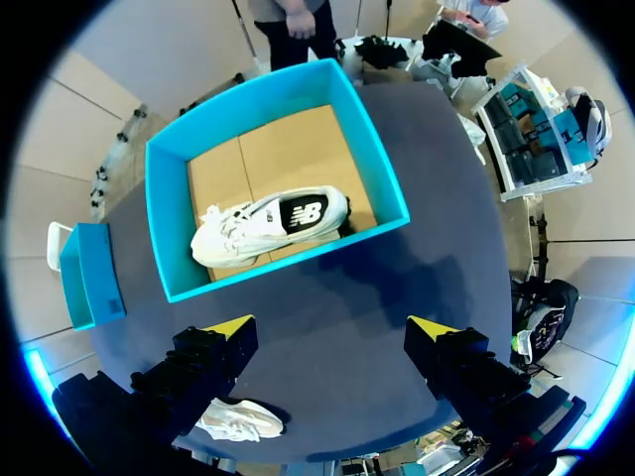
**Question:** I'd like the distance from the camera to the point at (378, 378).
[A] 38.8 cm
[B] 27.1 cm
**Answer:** A

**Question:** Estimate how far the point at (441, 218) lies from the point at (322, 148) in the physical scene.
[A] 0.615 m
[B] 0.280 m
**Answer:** B

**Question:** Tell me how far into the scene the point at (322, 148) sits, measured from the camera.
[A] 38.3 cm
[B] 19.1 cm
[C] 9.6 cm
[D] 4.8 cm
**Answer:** A

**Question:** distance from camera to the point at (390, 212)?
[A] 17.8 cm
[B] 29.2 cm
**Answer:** B

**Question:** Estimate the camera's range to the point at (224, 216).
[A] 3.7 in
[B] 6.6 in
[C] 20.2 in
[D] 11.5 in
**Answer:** D

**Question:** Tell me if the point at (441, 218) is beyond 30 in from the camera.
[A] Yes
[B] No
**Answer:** B

